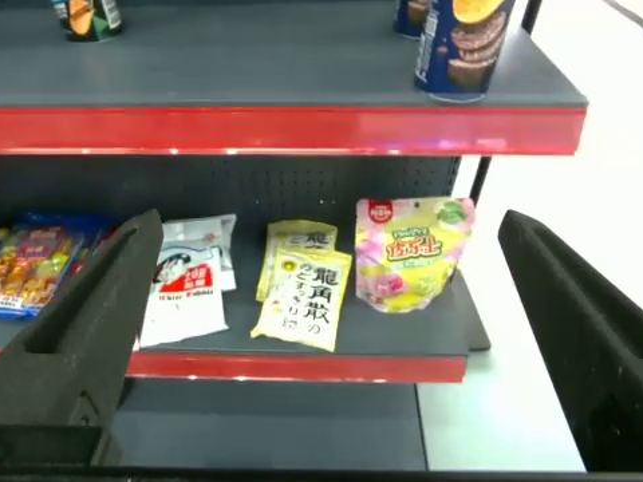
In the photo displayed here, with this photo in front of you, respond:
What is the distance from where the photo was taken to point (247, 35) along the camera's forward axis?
509 millimetres

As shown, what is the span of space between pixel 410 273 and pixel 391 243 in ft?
0.217

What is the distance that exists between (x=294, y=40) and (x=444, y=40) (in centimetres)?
20.0

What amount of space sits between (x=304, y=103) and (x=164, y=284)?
1.521ft

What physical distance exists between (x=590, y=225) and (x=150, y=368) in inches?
63.86

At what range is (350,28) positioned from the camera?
0.520 meters

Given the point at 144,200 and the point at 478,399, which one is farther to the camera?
the point at 478,399

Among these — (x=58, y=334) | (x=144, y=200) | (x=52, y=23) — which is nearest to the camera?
(x=58, y=334)

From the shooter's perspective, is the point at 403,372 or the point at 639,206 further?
the point at 639,206

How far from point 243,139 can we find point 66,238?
591 mm

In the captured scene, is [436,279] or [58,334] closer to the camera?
[58,334]

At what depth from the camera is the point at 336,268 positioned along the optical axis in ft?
2.555

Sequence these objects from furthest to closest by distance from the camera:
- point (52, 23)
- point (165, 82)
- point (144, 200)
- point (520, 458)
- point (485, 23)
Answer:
point (520, 458) > point (144, 200) > point (52, 23) > point (165, 82) > point (485, 23)

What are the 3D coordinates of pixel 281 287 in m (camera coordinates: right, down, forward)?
(-0.066, 0.079, 0.740)

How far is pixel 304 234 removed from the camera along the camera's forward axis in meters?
0.838

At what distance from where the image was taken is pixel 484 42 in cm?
34.5

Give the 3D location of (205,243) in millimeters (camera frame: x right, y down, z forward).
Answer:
(-205, 4, 772)

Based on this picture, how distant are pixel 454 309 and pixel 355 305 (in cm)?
16.4

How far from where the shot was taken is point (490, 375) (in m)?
1.233

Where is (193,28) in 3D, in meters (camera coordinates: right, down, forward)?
(-0.156, -0.258, 0.529)

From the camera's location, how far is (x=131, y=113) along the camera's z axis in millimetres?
375

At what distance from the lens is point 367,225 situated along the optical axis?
25.22 inches

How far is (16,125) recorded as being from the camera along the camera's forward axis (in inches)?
15.07
